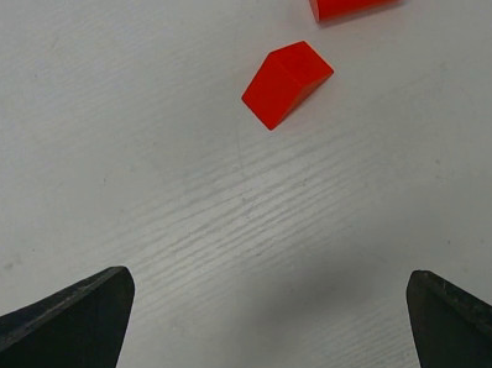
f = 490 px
the small red block at (x=293, y=69) aperture needed (cm) = 3
the small red block at (x=293, y=69) size along longest axis (cm) = 5
